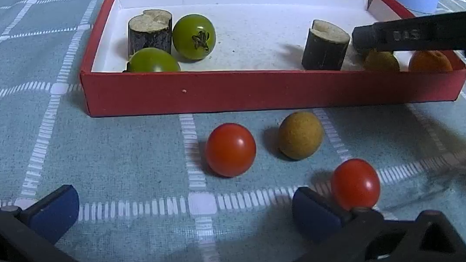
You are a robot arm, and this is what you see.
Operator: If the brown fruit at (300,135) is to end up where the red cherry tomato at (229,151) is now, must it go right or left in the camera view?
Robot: left
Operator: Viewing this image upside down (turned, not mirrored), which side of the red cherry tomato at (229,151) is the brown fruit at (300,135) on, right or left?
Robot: left
